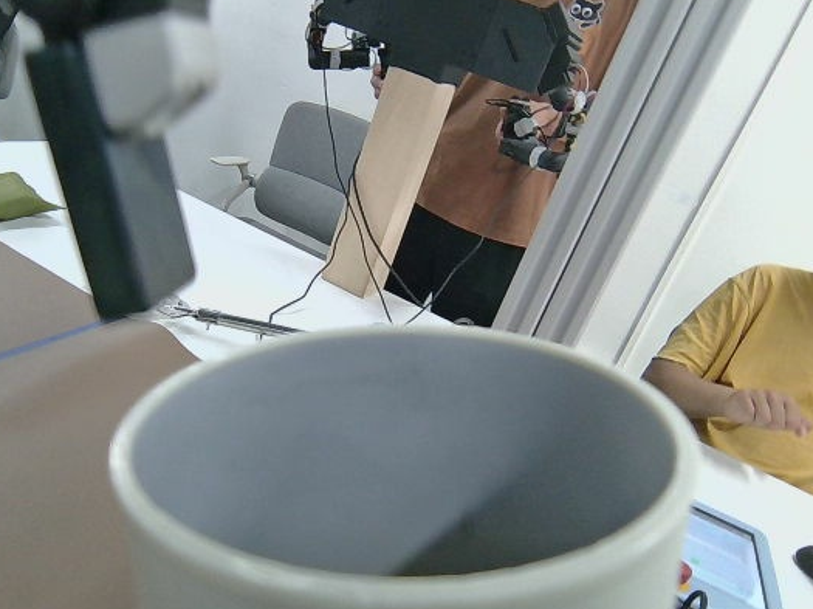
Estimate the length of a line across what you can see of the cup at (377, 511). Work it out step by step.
Real size ≈ 6.9 cm
Endpoints: (124, 511), (686, 511)
Apparent size = 686 − 124 = 562 px
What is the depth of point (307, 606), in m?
0.071
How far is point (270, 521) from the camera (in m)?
0.129
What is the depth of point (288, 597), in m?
0.072
